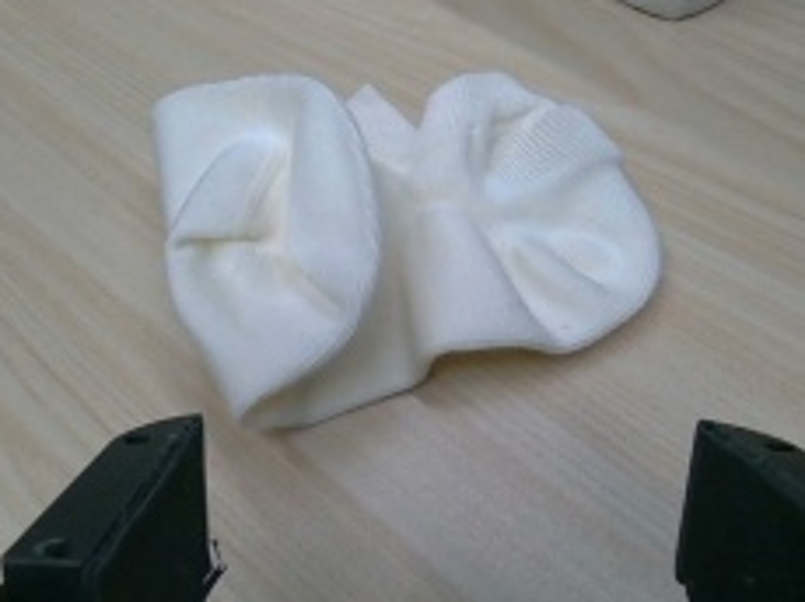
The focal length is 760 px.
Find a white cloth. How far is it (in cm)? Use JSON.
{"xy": [351, 243], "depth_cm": 14.4}
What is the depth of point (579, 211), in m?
0.17
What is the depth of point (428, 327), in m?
0.15
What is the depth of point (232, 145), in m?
0.17
